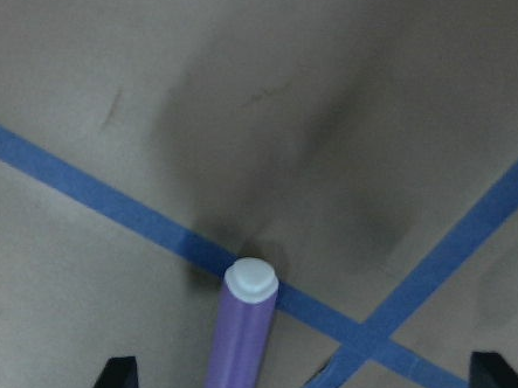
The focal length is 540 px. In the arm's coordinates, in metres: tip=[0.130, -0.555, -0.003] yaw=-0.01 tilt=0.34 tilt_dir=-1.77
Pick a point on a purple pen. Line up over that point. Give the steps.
Purple pen: at (250, 283)
Spot straight below the gripper: (299, 331)
Gap right in the image ≈ -0.014 m
Gap up in the image ≈ 0.027 m
Image right, in the arm's axes = (cos(yaw), sin(yaw)) = (cos(-0.01), sin(-0.01)) = (1.000, -0.010)
Image up, in the arm's axes = (-sin(yaw), cos(yaw)) = (0.010, 1.000)
Move = gap right × image right + gap up × image up = -0.014 × (1.000, -0.010) + 0.027 × (0.010, 1.000) = (-0.014, 0.027) m
New position = tip + move = (0.130, -0.555) + (-0.014, 0.027) = (0.116, -0.528) m
Length of the move = √((-0.014)² + 0.027²) = 0.030 m
Lined up before moving (within 0.02 m)? 0.030 ≥ 0.02, so no
